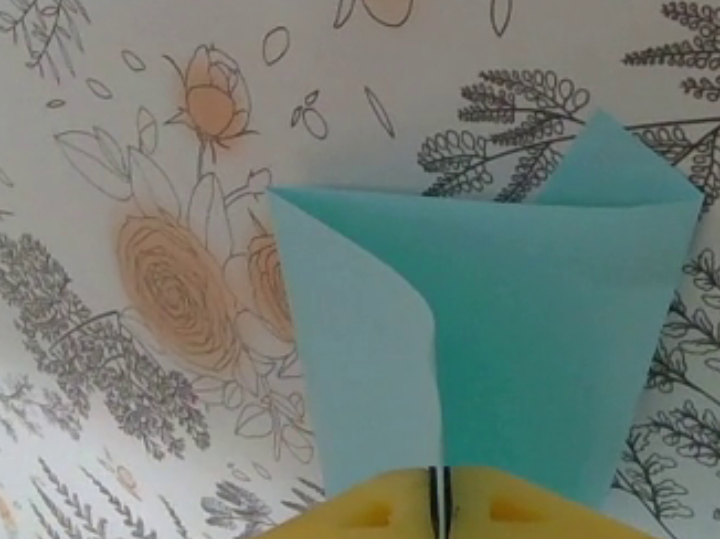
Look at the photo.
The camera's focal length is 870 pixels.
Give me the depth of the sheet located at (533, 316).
12.2 centimeters
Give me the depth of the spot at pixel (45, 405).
27.8 centimeters
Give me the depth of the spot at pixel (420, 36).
11.8 centimeters
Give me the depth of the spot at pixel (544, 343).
12.3 centimeters
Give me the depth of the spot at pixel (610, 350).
11.9 centimeters
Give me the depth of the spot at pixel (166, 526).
26.2 centimeters
